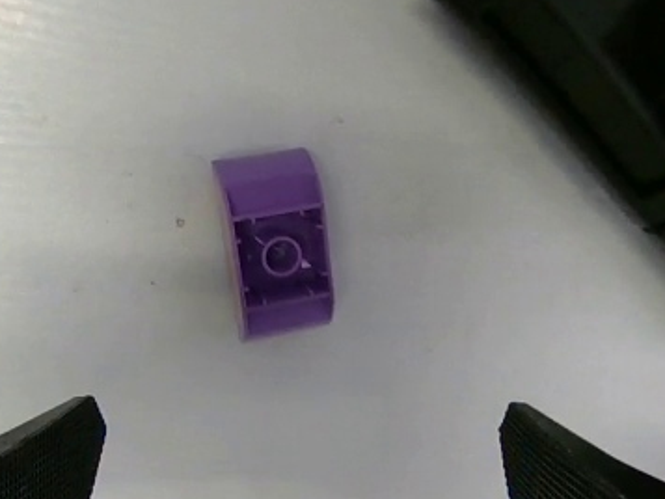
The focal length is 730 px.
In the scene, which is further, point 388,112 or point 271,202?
point 388,112

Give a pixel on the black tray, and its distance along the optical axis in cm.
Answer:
(572, 43), 23.1 cm

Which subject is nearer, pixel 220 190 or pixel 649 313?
pixel 220 190

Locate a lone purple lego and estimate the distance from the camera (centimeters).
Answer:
[276, 241], 23.7 centimeters

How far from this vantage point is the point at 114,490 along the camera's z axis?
0.852 ft

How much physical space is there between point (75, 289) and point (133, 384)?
0.130 feet

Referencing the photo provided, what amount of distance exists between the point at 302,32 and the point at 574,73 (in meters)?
0.089

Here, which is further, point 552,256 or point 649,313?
point 649,313

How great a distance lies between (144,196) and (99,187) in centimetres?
1.4

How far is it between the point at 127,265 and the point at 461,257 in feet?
0.408

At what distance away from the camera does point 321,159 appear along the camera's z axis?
25.8cm

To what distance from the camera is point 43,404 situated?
0.246m

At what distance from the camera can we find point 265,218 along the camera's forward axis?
0.235m

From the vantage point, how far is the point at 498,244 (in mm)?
287

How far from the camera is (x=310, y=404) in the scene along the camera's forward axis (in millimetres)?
277

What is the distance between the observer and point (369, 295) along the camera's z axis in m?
0.275

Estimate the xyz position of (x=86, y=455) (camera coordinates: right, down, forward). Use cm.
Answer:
(-4.9, 4.1, 14.0)

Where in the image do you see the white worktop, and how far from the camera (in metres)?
(15, 99), 0.225 metres

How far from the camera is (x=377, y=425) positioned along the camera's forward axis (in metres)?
0.288

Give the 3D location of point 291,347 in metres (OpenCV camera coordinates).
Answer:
(-0.015, 0.036, 0.269)
